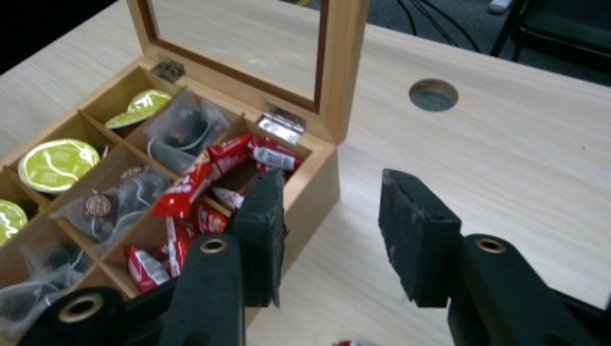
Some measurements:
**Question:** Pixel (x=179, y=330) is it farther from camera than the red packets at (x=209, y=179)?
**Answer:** nope

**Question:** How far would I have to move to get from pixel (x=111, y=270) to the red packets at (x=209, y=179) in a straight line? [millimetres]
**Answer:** roughly 81 millimetres

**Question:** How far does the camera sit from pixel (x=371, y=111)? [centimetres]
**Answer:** roughly 33.1 centimetres

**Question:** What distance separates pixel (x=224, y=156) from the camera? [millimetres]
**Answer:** roughly 227 millimetres

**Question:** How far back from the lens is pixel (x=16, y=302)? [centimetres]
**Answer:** roughly 20.3 centimetres

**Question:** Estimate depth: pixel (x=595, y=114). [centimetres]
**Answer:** roughly 29.4 centimetres

